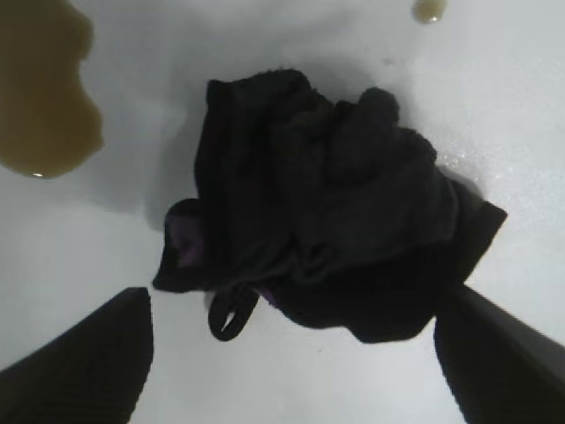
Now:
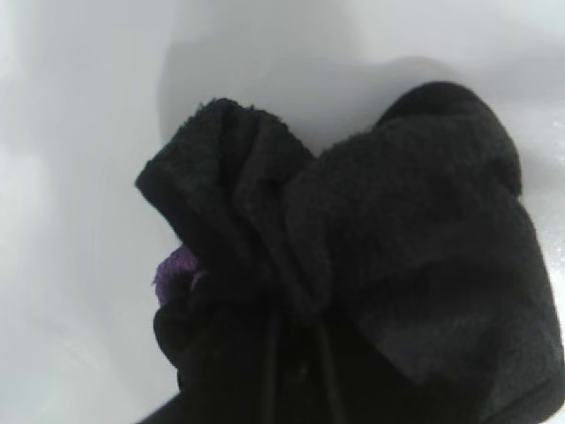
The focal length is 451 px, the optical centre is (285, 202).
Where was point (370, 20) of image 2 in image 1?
out of view
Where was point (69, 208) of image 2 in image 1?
out of view
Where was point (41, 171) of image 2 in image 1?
out of view
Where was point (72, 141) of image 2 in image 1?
out of view
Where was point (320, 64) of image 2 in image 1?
out of view
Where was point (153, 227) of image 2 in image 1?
out of view
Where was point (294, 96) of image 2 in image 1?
out of view
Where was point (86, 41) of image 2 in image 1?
out of view
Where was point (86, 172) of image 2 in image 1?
out of view
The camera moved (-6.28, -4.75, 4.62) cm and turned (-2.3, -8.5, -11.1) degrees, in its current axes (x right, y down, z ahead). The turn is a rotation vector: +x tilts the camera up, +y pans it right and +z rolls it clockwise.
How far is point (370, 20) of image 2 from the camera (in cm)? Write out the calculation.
In image 1: out of view, so can't triangulate
Depth by eye ≈ 11.8 cm
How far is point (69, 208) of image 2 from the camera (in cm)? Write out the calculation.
In image 1: out of view, so can't triangulate
Depth by eye ≈ 16.3 cm
